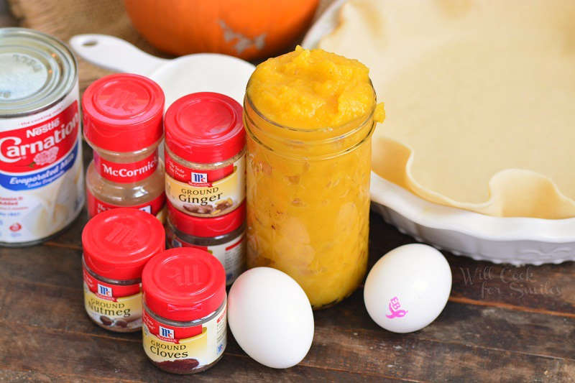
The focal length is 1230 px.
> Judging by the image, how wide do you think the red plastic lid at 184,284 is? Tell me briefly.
Approximately 1.8 in.
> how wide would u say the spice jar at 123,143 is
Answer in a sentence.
It measures about 1.6 in.
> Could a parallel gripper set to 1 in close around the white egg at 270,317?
no
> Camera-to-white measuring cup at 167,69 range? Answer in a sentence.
The depth is 32.4 in.
